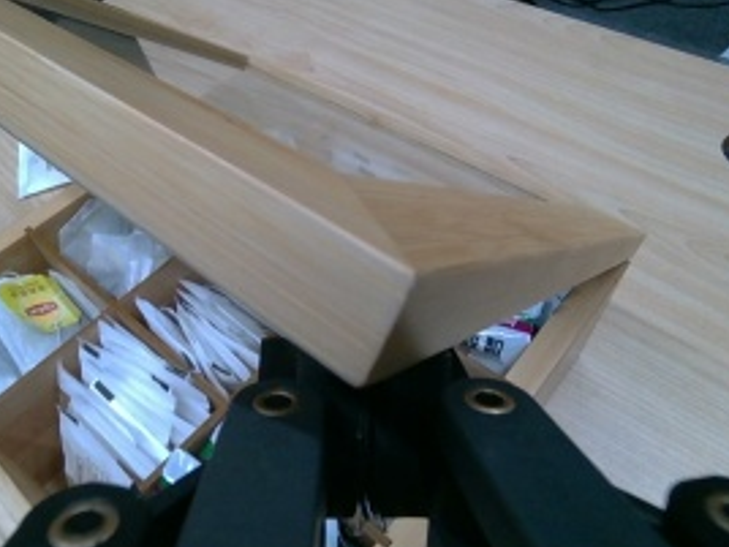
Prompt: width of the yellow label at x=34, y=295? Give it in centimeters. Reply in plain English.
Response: It measures about 2.1 cm.

